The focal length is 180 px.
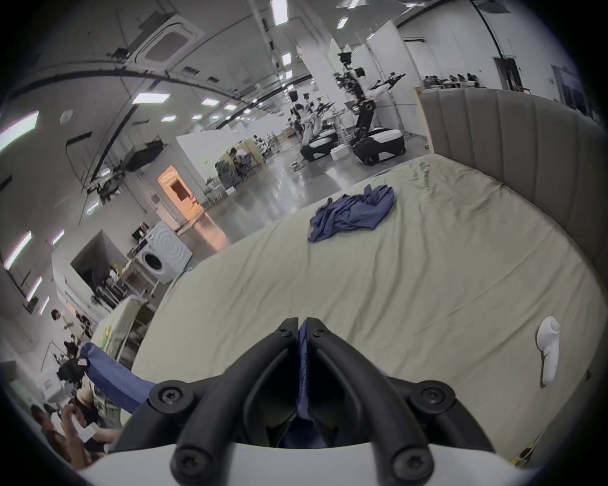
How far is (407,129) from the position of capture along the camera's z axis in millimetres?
2453

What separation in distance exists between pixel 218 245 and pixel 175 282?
5.969 ft

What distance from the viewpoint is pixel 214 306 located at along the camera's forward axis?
68.3cm

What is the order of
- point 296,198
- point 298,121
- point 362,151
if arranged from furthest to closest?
1. point 298,121
2. point 296,198
3. point 362,151

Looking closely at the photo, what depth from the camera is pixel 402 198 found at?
64.1cm

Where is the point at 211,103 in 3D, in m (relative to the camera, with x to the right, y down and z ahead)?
(-3.637, -5.551, 5.363)

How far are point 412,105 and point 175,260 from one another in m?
4.331

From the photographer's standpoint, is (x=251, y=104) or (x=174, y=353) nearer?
(x=174, y=353)

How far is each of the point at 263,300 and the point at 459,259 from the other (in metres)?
0.590

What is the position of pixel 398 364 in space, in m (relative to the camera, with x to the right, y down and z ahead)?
(0.180, 0.230, 0.273)

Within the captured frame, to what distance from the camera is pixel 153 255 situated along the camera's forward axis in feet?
7.381

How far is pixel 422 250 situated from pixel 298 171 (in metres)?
3.622

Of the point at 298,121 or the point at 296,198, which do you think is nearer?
the point at 296,198

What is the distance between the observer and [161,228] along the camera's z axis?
2.416 meters

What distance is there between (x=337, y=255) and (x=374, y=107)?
92.00 inches

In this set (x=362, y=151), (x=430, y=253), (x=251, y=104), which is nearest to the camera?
(x=430, y=253)

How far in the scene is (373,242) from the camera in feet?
1.796

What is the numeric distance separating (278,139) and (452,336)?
24.732 feet

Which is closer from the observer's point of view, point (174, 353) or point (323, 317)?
point (323, 317)

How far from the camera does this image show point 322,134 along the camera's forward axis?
3862mm

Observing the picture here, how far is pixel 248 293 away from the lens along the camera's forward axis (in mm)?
647

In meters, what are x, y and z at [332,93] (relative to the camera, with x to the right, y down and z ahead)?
(0.866, -4.418, 4.270)

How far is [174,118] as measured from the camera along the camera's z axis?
16.558ft
